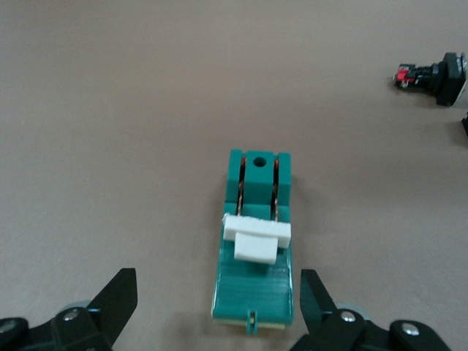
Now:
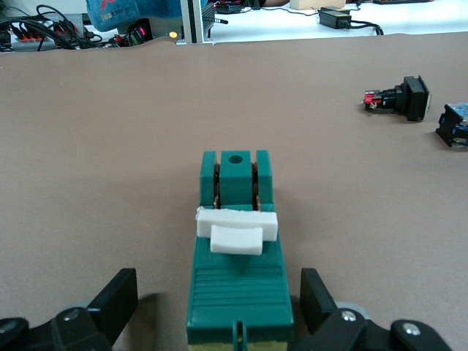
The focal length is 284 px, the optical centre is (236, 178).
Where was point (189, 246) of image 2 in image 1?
[212, 229]
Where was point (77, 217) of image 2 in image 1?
[115, 189]
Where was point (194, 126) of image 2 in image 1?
[219, 93]
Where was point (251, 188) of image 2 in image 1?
[272, 189]
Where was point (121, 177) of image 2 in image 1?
[151, 148]
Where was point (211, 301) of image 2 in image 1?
[232, 293]
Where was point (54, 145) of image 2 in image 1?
[85, 105]
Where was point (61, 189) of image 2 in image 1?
[97, 156]
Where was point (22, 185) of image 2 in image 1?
[62, 149]
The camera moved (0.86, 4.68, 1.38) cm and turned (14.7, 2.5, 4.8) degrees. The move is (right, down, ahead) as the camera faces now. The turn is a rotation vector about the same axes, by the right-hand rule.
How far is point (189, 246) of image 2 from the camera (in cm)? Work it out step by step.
In image 1: (212, 229)
Lens distortion: small
Without the rotation = (212, 229) rotated by (-14.7, -2.5, -4.8) degrees = (205, 313)
Shift in y = 313 − 246 = 67 px
Pixels from centre = 313 − 178 = 135 px
Depth = (focal length × move down − pixels from centre × move ahead) ÷ shift = (284 × 4.68 − 135 × 1.38) ÷ 67 = (1329.12 − 186.3) ÷ 67 = 1142.82 ÷ 67 = 17.1 cm
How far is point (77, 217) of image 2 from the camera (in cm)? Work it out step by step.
In image 1: (115, 189)
Lens distortion: small
Without the rotation = (115, 189) rotated by (-14.7, -2.5, -4.8) degrees = (98, 277)
Shift in y = 277 − 217 = 60 px
Pixels from centre = 277 − 178 = 99 px
Depth = (focal length × move down − pixels from centre × move ahead) ÷ shift = (284 × 4.68 − 99 × 1.38) ÷ 60 = (1329.12 − 136.62) ÷ 60 = 1192.5 ÷ 60 = 19.9 cm
